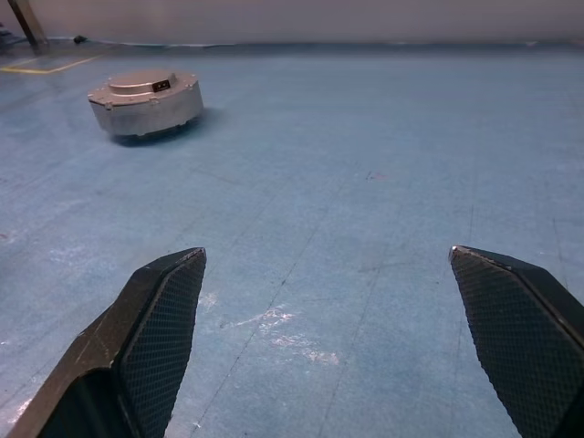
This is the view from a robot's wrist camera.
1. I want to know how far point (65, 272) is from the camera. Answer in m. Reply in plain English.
Point (65, 272) lies at roughly 0.186 m from the camera.
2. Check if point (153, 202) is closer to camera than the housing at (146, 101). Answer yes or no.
yes
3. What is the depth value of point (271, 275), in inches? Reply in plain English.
Measured from the camera, point (271, 275) is 6.8 in away.
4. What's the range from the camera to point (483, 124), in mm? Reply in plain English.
The range from the camera to point (483, 124) is 278 mm.
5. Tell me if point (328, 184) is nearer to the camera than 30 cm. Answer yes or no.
yes
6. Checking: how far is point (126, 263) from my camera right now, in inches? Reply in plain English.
The range from the camera to point (126, 263) is 7.4 in.
